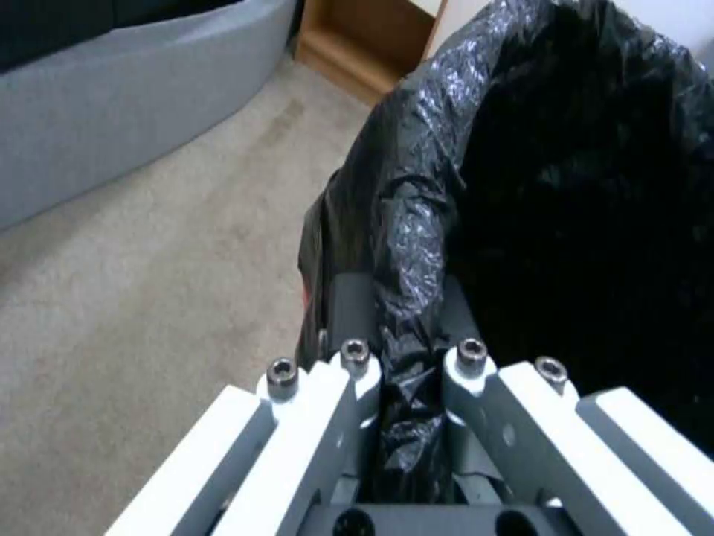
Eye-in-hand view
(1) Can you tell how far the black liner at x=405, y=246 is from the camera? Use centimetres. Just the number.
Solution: 9.9
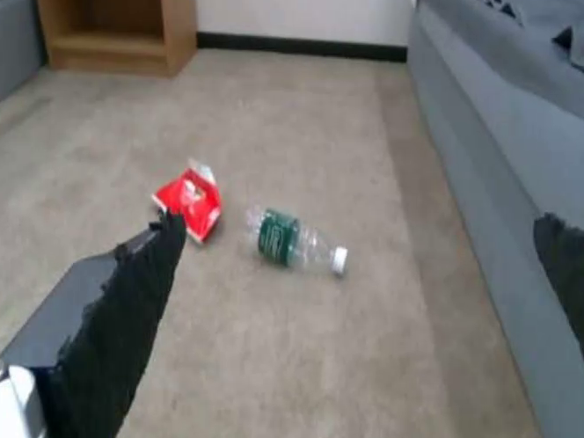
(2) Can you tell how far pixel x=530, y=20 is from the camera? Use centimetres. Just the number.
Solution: 61.4
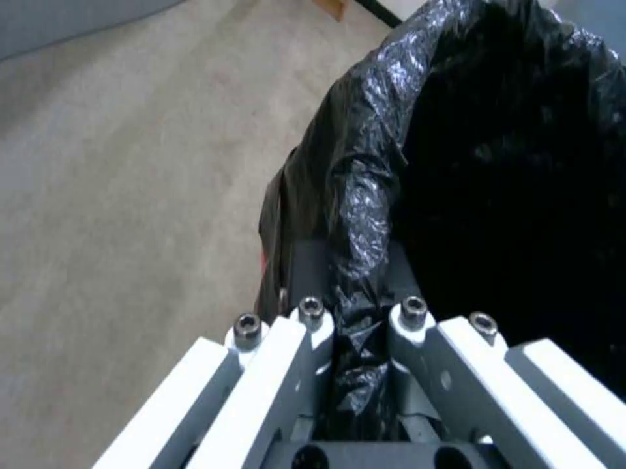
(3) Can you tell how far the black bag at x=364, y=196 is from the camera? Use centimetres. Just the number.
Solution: 10.4
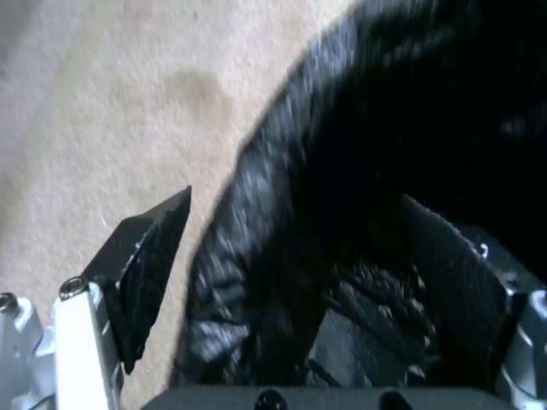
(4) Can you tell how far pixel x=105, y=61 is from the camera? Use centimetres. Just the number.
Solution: 40.9
